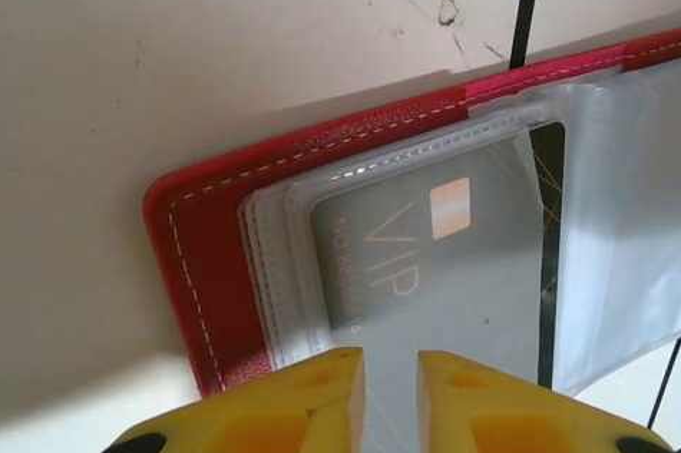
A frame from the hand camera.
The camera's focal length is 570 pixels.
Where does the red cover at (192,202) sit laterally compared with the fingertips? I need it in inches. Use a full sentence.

The lateral shift required before the jaws line up with the red cover at (192,202) is 1.2 in to the left.

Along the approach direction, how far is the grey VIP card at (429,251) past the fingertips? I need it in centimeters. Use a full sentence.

The grey VIP card at (429,251) lies ahead of the gripper tips, along the gripper axis, by 1.9 cm.

